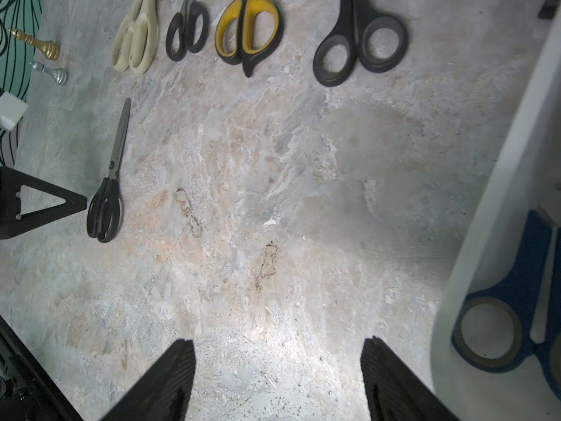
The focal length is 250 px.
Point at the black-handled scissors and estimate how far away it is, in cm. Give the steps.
Pixel: (371, 20)
Endpoints: (330, 33), (398, 62)
Size in pixels = sqrt((398 - 330)^2 + (62 - 33)^2) = 74 px
Real size ≈ 5.2 cm
Depth = focal length * real size / size in pixels = 250 * 5.2 / 74 = 17.6 cm
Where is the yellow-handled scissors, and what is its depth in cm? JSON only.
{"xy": [246, 11], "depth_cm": 21.2}
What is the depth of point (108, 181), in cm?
29.4
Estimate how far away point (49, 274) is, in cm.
36.3
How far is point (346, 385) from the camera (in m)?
0.167
